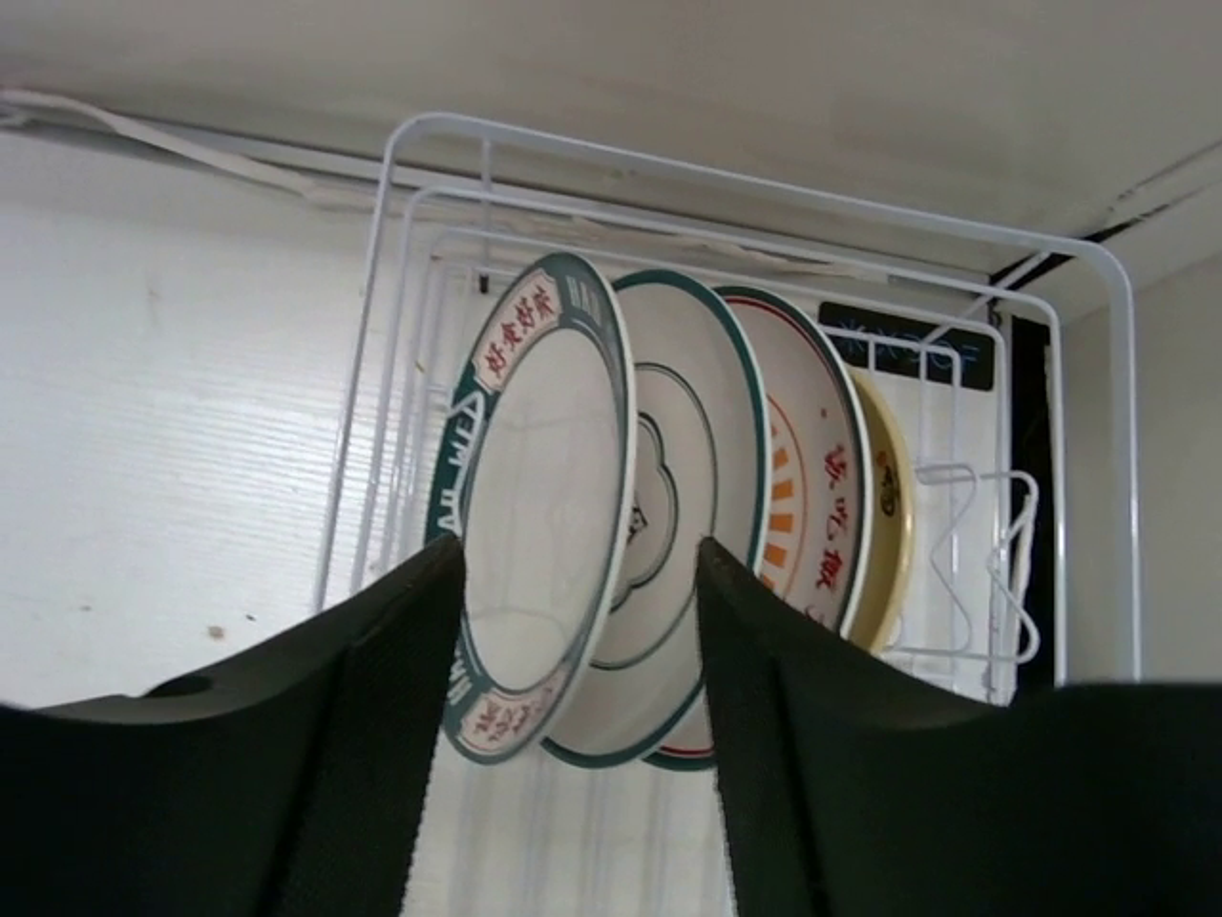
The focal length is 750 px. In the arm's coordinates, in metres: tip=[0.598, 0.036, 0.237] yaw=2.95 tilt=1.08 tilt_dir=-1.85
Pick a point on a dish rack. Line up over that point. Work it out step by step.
Dish rack: at (527, 835)
Spot straight below the gripper: (522, 584)
Gap right in the picture ≈ 0.006 m
Gap up in the picture ≈ -0.116 m
Picture right, in the arm's axes = (cos(yaw), sin(yaw)) = (cos(2.95), sin(2.95)) = (-0.982, 0.190)
Picture up, in the arm's axes = (-sin(yaw), cos(yaw)) = (-0.190, -0.982)
Move = gap right · picture right + gap up · picture up = 0.006 · (-0.982, 0.190) + (-0.116) · (-0.190, -0.982) = (0.016, 0.115) m
Target = tip + move = (0.598, 0.036) + (0.016, 0.115) = (0.614, 0.151) m
Length of the move = √(0.016² + 0.115²) = 0.116 m
Lined up already (within 0.02 m)? 0.116 ≥ 0.02, so no
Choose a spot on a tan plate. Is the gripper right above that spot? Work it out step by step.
Tan plate: at (888, 564)
Spot straight below the gripper: (522, 584)
Gap right in the picture ≈ 0.113 m
Gap up in the picture ≈ 0.005 m
Picture right, in the arm's axes = (cos(yaw), sin(yaw)) = (cos(2.95), sin(2.95)) = (-0.982, 0.190)
Picture up, in the arm's axes = (-sin(yaw), cos(yaw)) = (-0.190, -0.982)
Move = gap right · picture right + gap up · picture up = 0.113 · (-0.982, 0.190) + 0.005 · (-0.190, -0.982) = (-0.112, 0.017) m
Target = tip + move = (0.598, 0.036) + (-0.112, 0.017) = (0.486, 0.053) m
Length of the move = √((-0.112)² + 0.017²) = 0.113 m
Lined up (within 0.02 m)? 0.113 ≥ 0.02, so no
